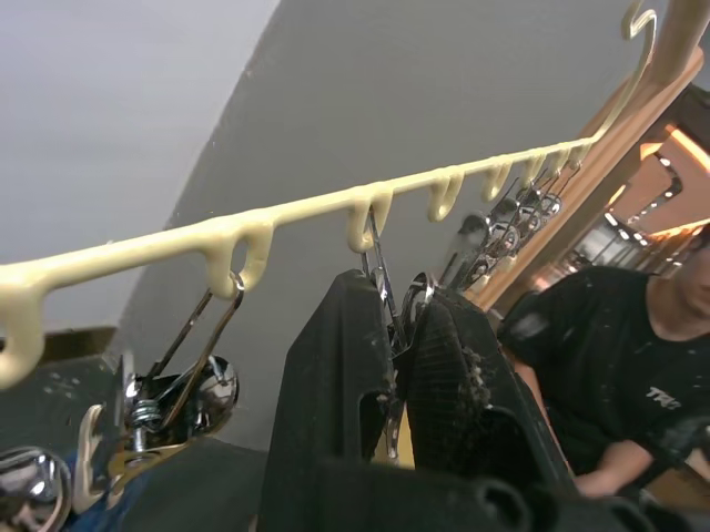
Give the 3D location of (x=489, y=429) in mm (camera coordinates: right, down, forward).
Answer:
(20, 24, 64)

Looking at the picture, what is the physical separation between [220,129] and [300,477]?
93.2 centimetres

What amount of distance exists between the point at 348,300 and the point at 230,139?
0.893 metres

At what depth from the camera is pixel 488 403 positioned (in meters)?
0.063

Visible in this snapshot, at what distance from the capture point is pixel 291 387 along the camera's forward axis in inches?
2.70

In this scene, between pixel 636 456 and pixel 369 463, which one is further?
pixel 636 456

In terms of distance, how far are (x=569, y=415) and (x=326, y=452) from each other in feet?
3.335

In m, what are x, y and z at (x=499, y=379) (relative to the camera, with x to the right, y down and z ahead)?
(0.022, 0.018, 0.067)

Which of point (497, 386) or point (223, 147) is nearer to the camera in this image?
point (497, 386)

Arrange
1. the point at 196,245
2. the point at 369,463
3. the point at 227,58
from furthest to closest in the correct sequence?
the point at 227,58 > the point at 196,245 > the point at 369,463

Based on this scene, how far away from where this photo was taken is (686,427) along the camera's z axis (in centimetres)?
84.5

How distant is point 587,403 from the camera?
2.934 feet

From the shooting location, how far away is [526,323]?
92.5 centimetres

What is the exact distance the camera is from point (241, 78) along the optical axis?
846 mm

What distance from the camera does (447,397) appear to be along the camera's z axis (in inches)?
2.82

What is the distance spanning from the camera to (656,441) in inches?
33.99

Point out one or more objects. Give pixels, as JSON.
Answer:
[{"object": "clip", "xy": [382, 293]}]

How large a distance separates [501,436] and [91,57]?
774 mm
